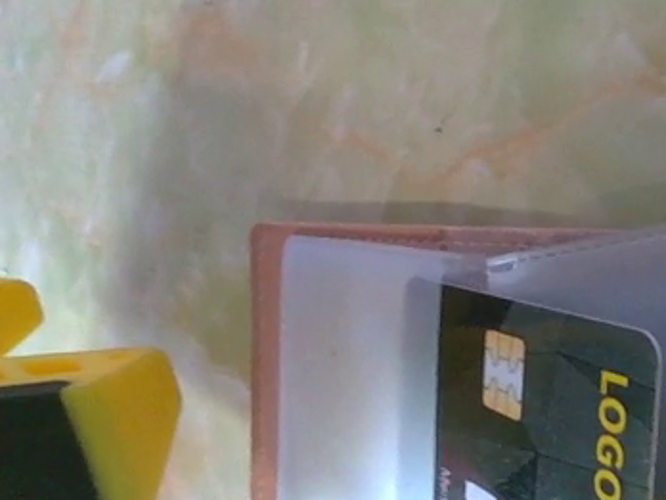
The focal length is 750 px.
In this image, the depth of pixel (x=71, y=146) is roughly 28.6 centimeters.
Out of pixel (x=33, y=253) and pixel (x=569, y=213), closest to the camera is pixel (x=569, y=213).
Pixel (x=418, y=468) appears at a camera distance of 12.7 centimeters.
